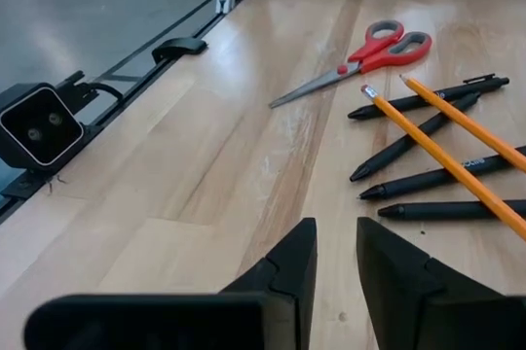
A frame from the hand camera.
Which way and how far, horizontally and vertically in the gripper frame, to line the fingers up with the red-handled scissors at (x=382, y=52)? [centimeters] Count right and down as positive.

6.5, -6.2

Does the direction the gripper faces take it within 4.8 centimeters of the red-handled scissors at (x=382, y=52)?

no

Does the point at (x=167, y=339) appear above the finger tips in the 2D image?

no

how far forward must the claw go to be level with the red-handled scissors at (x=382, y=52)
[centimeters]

23.5

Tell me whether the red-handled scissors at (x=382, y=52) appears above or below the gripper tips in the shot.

above

